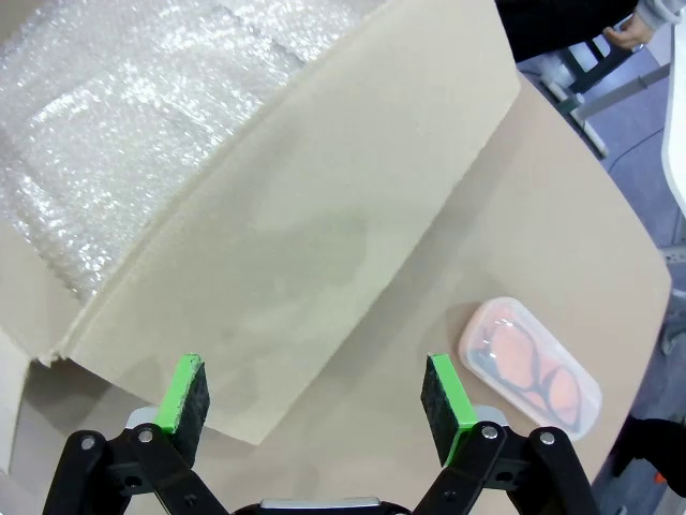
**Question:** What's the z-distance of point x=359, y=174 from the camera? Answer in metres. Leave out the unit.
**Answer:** 0.194

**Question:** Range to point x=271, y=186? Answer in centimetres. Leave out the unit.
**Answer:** 16.1

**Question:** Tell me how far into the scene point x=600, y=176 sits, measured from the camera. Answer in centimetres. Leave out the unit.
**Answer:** 34.2

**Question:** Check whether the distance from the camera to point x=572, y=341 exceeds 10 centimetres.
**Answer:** Yes

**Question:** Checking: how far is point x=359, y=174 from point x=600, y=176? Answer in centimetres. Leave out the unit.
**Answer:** 30.7

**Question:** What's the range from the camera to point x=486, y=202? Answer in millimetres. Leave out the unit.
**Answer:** 292

